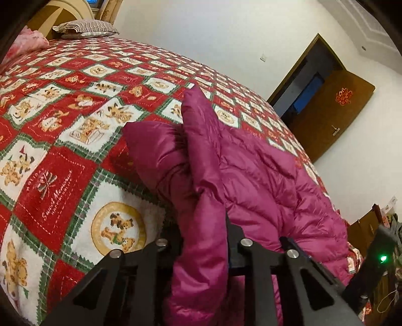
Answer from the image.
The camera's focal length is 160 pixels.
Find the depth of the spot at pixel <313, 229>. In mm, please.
That's 176 millimeters.

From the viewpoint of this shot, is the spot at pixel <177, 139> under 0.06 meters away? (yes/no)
no

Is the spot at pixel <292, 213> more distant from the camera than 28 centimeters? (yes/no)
no

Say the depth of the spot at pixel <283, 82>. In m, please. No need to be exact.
I'd estimate 1.65 meters.

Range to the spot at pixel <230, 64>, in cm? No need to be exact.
Looks like 154 centimeters.

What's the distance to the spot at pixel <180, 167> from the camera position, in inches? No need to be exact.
Close to 4 inches.

